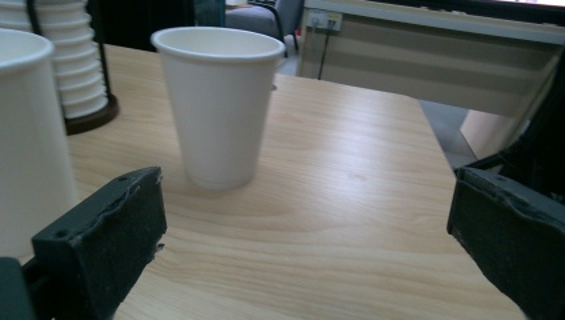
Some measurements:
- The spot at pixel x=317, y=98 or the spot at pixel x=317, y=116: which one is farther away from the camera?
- the spot at pixel x=317, y=98
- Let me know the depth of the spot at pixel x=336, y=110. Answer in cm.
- around 41.0 centimetres
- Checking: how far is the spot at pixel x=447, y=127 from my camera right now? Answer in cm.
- around 211.9 centimetres
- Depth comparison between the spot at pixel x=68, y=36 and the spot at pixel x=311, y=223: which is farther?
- the spot at pixel x=68, y=36
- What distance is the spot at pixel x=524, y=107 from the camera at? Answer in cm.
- around 141.1 centimetres
